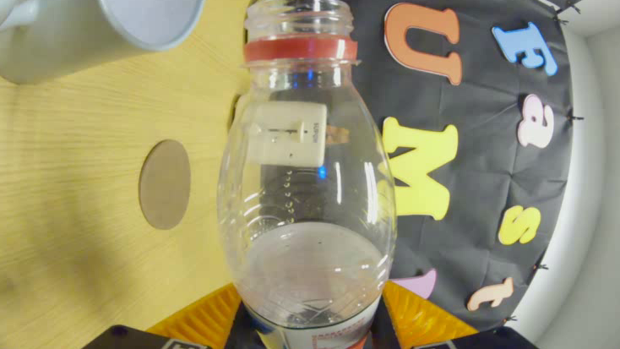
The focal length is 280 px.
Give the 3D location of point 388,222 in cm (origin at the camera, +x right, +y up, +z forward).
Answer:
(2.6, -1.8, 8.8)

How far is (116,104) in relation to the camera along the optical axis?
17.2 cm

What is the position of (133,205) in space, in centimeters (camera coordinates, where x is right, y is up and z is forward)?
(-15.4, -3.1, 20.6)

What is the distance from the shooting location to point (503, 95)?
0.879 meters

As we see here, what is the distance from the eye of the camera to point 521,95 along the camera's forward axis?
0.890 meters

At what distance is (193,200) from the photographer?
324 mm

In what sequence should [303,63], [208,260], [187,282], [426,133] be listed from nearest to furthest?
[303,63] → [187,282] → [208,260] → [426,133]

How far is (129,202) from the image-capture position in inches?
7.89

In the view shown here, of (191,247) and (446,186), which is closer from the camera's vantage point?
(191,247)

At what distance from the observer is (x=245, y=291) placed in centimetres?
8.9

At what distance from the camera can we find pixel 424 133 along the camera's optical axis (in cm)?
84.6

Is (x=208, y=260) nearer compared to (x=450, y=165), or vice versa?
(x=208, y=260)

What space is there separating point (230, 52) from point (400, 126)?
23.98 inches

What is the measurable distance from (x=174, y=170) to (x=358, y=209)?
0.254 meters

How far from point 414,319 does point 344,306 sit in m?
0.034

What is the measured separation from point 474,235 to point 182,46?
3.684 ft

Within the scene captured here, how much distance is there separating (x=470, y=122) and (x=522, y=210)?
546 millimetres

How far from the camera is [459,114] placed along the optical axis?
0.861m

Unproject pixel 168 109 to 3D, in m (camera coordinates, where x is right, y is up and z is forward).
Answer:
(-0.144, 0.076, 0.249)

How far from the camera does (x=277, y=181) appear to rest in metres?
0.075

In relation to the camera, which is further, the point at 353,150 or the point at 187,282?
the point at 187,282

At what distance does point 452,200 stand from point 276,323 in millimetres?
961

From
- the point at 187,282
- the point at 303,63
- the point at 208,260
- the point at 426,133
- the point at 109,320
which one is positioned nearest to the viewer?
the point at 303,63
